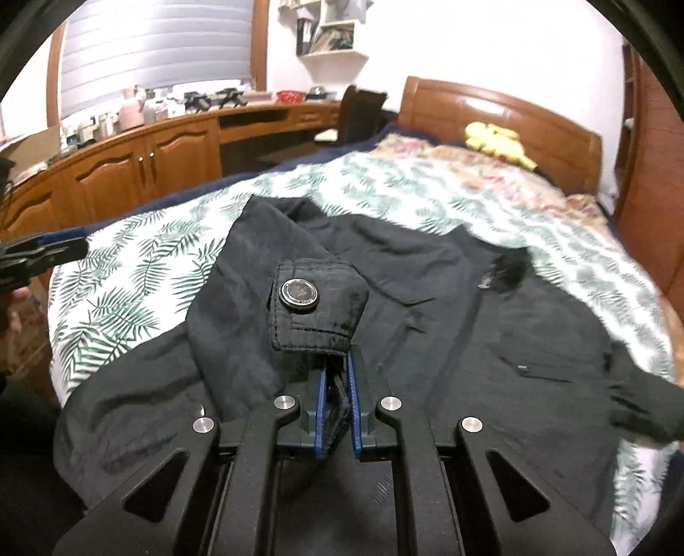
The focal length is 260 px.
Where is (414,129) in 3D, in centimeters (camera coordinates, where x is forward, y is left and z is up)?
(143.2, -50.2, 100.0)

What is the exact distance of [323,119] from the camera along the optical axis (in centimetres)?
158.8

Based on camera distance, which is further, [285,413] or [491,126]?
[491,126]

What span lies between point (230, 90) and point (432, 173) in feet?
4.073

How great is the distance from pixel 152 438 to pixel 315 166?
2.865 ft

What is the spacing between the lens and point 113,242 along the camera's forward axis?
39.8 centimetres

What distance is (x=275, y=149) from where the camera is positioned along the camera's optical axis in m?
1.460

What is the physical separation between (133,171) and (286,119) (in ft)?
3.107

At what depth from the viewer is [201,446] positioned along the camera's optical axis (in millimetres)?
55

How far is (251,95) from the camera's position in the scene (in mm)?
1362

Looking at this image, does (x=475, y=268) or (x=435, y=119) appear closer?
(x=475, y=268)

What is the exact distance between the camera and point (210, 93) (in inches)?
46.46

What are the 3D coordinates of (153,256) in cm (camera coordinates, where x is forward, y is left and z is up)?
(37.5, 31.4, 5.0)

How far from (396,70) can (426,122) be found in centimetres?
50.9

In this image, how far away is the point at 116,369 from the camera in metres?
0.179

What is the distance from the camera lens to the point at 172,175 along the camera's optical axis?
0.940 metres

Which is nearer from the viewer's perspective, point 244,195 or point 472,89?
point 244,195

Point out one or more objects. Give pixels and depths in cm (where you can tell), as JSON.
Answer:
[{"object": "round metal snap", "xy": [299, 294]}, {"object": "dark jacket", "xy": [428, 300], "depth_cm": 32.6}]
